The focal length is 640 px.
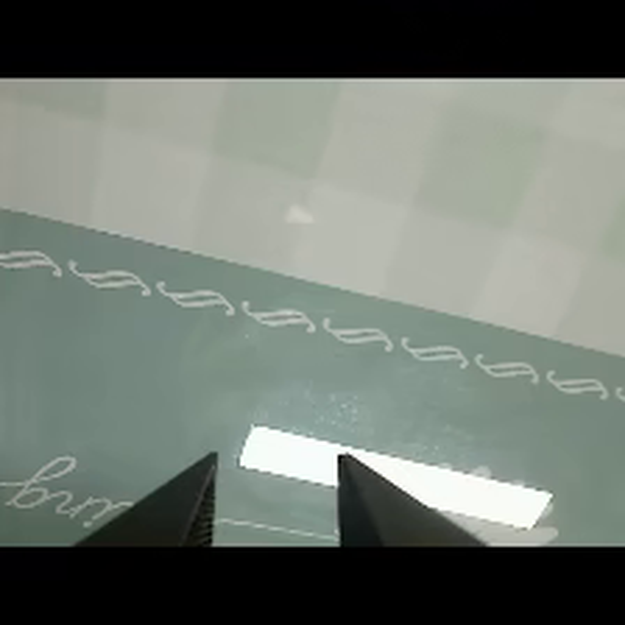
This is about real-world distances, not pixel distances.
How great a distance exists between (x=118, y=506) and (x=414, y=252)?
0.626 ft

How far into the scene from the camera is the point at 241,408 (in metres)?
0.298

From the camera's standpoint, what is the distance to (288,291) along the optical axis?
0.893ft

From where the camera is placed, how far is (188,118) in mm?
243

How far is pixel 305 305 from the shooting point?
0.902 feet

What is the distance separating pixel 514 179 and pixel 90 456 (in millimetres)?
226

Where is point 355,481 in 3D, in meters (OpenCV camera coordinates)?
(0.023, 0.036, 0.171)

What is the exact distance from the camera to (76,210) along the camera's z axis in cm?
25.6

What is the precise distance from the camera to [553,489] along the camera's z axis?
0.330 m

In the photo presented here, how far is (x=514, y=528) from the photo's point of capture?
34.2 cm

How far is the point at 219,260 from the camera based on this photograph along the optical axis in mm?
266

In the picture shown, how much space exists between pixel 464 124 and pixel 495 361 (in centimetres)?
10.7

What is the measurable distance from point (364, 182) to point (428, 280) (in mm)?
51

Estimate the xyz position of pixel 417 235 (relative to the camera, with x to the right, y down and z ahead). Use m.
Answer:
(0.060, -0.046, 0.265)

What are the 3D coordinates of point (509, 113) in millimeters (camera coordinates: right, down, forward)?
(92, -90, 247)

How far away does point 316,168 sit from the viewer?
0.828ft

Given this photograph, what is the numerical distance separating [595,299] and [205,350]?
0.173 m

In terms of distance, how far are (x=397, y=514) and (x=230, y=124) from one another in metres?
0.163
